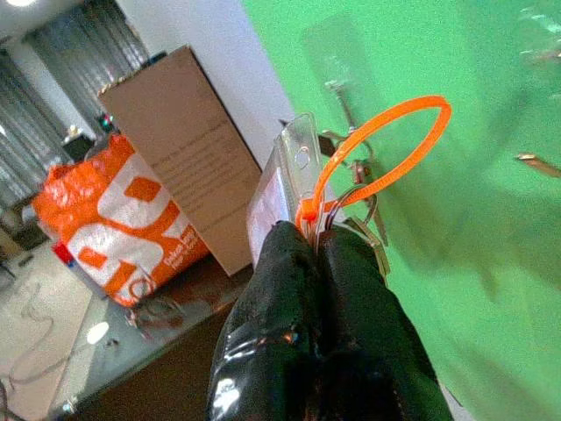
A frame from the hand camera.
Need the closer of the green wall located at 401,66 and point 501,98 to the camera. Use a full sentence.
When the green wall located at 401,66 and point 501,98 are compared by distance to the camera, the closer is point 501,98.

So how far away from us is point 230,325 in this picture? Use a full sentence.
Relative to the camera, point 230,325 sits at a depth of 6.8 cm.

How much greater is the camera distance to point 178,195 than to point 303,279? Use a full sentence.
The extra depth of point 178,195 over point 303,279 is 54.0 cm.

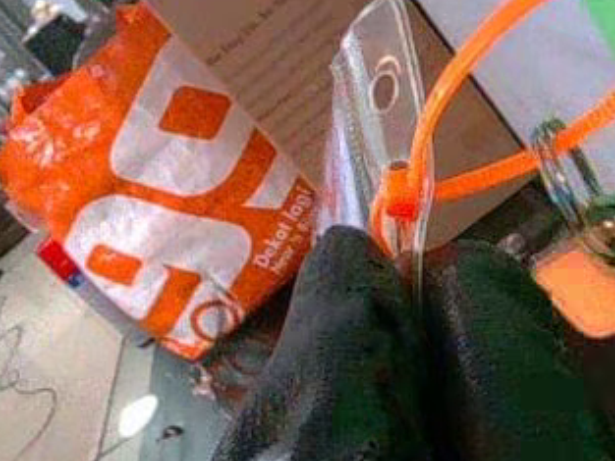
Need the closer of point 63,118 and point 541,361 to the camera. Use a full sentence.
When point 63,118 and point 541,361 are compared by distance to the camera, the closer is point 541,361.

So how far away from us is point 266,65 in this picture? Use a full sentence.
Relative to the camera, point 266,65 sits at a depth of 61.9 cm.

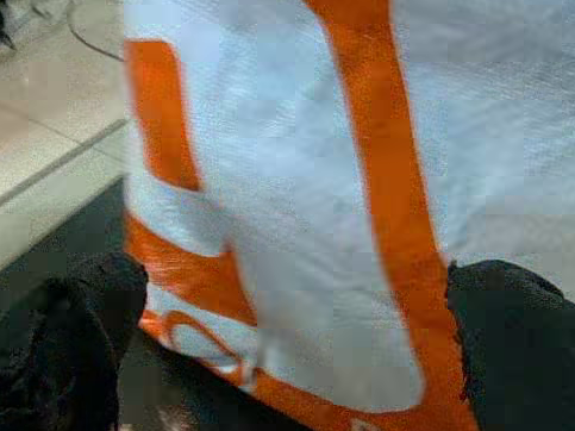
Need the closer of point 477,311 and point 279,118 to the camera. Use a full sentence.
When point 477,311 and point 279,118 are compared by distance to the camera, the closer is point 477,311.

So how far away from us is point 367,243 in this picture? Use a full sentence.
Relative to the camera, point 367,243 sits at a depth of 15.6 cm.

